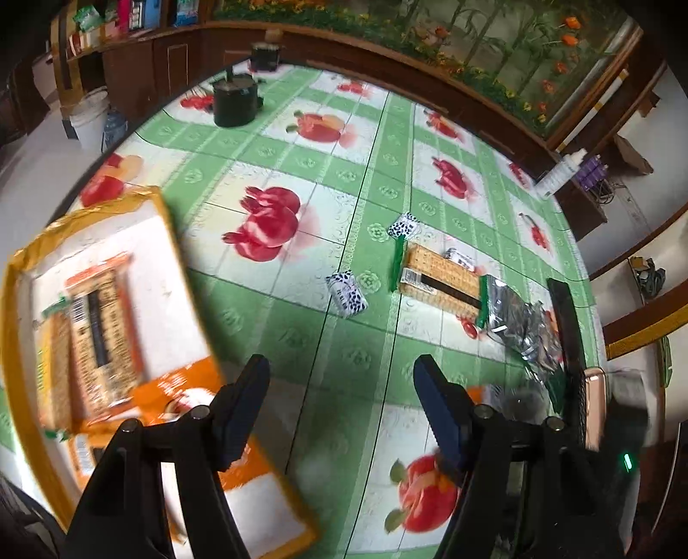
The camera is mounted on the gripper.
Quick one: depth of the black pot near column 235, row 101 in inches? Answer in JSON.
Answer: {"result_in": 9.5}
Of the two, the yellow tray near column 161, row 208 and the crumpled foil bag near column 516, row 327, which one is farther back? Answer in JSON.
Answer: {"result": "crumpled foil bag"}
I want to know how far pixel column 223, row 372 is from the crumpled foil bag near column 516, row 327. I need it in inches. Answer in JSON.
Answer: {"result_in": 11.1}
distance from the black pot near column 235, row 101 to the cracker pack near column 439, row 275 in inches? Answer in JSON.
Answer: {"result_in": 12.0}
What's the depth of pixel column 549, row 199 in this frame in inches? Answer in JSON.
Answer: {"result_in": 18.7}
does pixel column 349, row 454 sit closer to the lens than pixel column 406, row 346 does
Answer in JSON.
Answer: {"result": true}
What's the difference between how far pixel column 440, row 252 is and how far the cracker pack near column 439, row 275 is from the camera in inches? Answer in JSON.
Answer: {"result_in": 1.6}
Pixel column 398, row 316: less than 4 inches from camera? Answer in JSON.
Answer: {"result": false}
